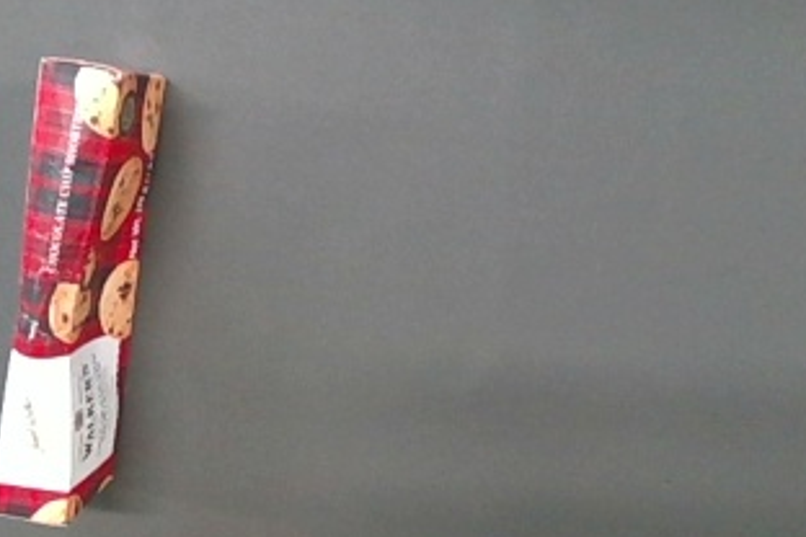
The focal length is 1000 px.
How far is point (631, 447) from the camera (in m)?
0.584
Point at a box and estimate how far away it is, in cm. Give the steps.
Pixel: (96, 130)
Edges: (44, 522), (104, 67)
Apparent size = √((104 - 44)² + (522 - 67)²) = 459 px
True size ≈ 22.4 cm
Distance = focal length · true size / apparent size = 1000 · 22.4 / 459 = 48.8 cm
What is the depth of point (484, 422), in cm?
58.0
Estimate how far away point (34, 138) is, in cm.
46.5
